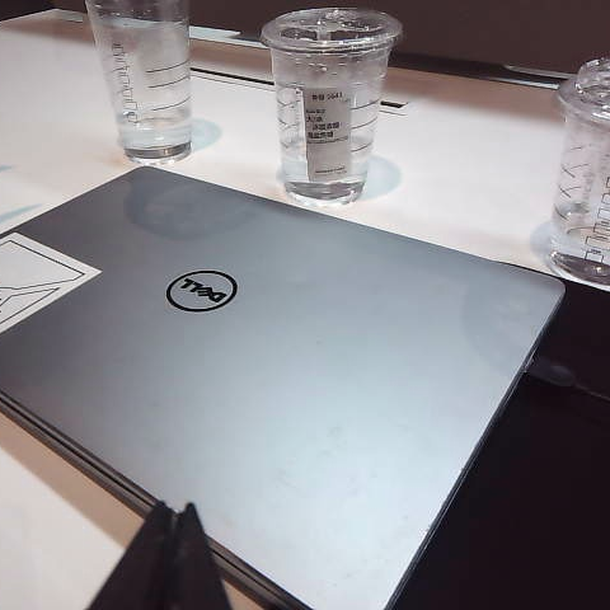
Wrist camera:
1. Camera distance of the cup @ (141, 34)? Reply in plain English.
The z-distance from the camera to the cup @ (141, 34) is 45.5 centimeters.
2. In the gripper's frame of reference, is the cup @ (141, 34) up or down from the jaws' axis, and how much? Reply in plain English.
In the gripper's own frame, the cup @ (141, 34)'s up/down displacement from the approach line is 2.3 centimeters up.
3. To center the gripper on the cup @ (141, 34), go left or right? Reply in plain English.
In this image, the cup @ (141, 34) sits on the gripper's left.
